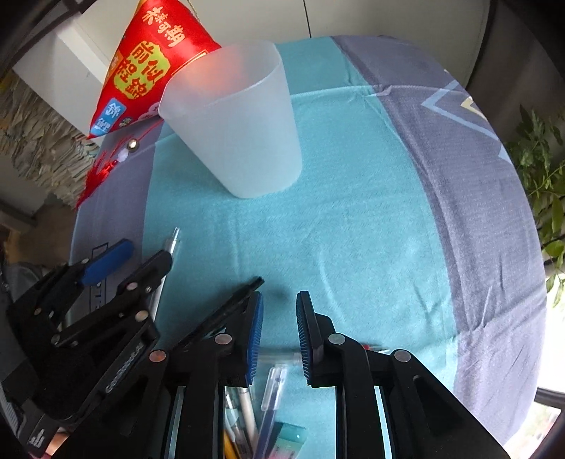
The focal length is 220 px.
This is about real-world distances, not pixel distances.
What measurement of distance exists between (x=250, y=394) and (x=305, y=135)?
0.693 feet

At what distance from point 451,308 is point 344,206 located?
0.111 metres

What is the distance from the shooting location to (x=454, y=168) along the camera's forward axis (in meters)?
0.138

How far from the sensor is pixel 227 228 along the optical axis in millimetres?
165

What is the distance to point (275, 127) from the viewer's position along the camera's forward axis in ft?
0.339

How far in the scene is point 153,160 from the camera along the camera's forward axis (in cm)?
20.8

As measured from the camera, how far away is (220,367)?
0.207 ft

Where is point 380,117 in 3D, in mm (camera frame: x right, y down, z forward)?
(93, -115, 164)

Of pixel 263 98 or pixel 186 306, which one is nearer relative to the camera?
pixel 263 98

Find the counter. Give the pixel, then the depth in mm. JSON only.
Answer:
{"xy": [353, 230], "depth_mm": 145}

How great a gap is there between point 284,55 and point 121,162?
0.890 feet

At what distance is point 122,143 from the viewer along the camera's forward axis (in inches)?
9.49

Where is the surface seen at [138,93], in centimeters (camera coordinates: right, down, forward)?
(-15.4, -16.1, 15.7)

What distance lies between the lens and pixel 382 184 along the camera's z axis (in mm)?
149

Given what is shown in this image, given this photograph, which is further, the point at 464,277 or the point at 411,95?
the point at 411,95

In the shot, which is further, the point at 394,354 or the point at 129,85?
the point at 129,85

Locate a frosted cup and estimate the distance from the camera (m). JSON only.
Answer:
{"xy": [244, 120], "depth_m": 0.089}

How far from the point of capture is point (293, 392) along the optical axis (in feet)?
0.397

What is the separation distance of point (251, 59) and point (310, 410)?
0.753ft
